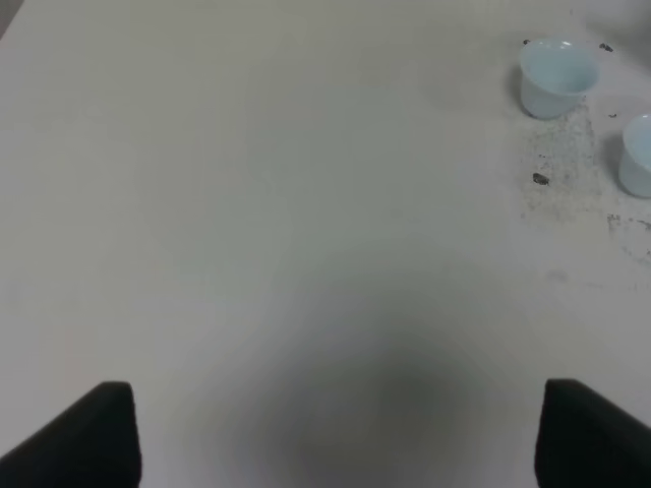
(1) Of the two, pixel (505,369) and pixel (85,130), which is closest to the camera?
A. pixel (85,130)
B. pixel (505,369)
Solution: B
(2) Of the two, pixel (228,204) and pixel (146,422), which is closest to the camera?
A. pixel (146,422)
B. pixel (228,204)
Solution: A
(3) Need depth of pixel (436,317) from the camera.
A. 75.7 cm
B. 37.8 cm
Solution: B
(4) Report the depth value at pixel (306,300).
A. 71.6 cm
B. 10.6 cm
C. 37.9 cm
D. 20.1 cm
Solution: C
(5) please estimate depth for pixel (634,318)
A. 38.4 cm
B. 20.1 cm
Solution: A
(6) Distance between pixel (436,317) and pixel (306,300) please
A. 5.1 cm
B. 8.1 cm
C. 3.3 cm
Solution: B
